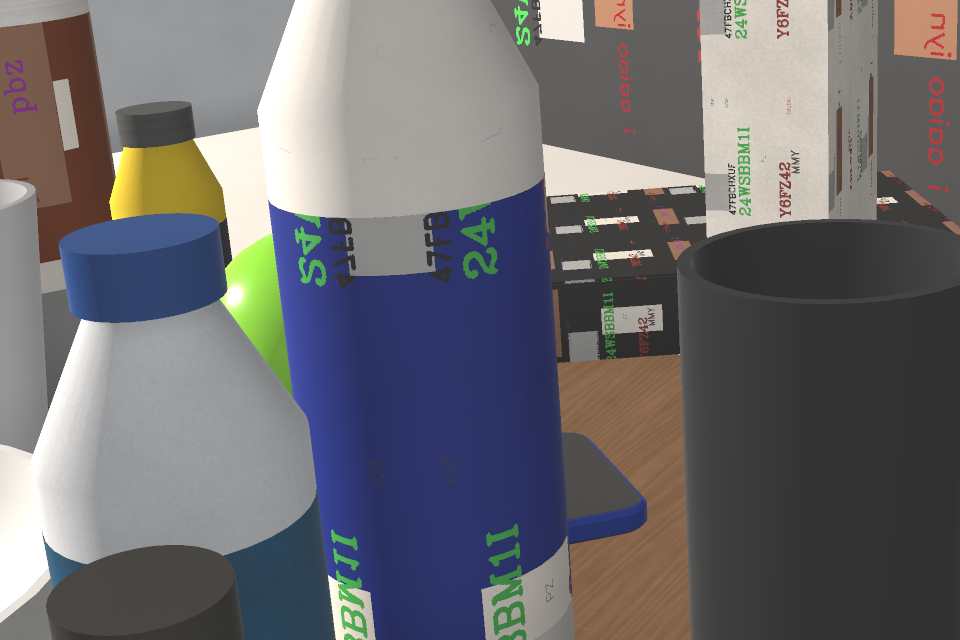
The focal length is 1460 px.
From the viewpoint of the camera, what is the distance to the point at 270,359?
1.681 feet

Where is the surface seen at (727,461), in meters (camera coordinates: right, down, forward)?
(0.052, 0.030, 0.309)

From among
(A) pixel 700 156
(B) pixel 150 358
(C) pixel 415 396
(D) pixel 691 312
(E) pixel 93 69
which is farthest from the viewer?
(A) pixel 700 156

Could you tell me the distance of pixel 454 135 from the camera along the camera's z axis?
0.32 metres

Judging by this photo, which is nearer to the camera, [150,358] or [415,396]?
[150,358]

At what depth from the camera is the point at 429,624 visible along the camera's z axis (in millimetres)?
356

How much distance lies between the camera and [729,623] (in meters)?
0.32

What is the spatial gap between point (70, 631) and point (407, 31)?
0.15 meters

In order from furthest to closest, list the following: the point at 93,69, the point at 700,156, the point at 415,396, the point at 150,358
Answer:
the point at 700,156, the point at 93,69, the point at 415,396, the point at 150,358

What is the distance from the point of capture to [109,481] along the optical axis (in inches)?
10.49

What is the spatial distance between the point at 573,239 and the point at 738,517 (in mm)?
353

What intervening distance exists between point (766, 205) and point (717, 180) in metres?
0.02

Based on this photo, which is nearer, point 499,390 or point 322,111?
point 322,111

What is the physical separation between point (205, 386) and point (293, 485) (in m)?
0.03

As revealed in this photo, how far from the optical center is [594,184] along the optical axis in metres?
0.92

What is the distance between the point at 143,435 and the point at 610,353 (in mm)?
355

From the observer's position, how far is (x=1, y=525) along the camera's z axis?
409 mm

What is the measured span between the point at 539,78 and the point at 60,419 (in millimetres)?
852

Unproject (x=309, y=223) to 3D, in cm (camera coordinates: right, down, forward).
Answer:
(-3.9, -2.2, 33.3)

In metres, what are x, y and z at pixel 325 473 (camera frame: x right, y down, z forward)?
(-0.038, 0.037, 0.356)

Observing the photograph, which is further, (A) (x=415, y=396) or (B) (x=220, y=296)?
(A) (x=415, y=396)

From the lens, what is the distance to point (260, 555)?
0.908 ft

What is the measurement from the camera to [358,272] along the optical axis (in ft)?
1.08
